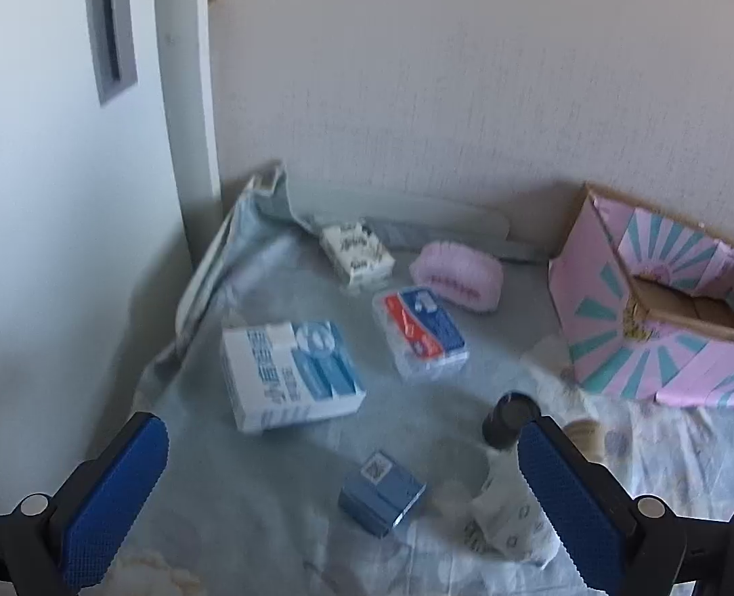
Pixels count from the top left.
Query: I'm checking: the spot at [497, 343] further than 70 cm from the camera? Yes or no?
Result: no
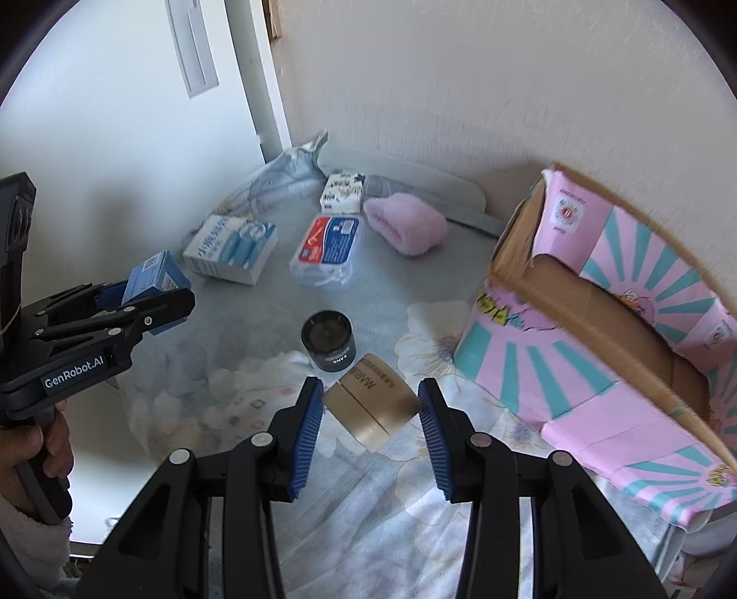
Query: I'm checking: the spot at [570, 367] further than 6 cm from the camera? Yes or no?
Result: yes
